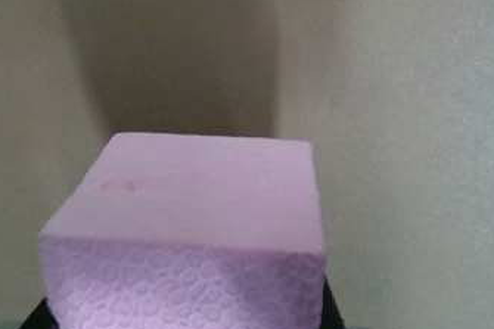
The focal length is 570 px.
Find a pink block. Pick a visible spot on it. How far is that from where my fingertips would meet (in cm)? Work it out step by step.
Where the fingertips would meet: pixel (195, 312), depth ≈ 16.4 cm
Pink block: pixel (183, 255), depth ≈ 11.8 cm
Ahead = object depth − fingertip depth = 11.8 − 16.4 = -4.6 cm
Right of the fingertips ≈ 0.0 cm
Down from the fingertips ≈ -2.9 cm
Straight-line distance = √(ahead² + right² + down²) = √((-4.6)² + 0.0² + (-2.9)²) = 5.4 cm
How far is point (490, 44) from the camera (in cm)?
18.6
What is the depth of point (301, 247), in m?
0.12
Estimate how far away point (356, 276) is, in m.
0.23
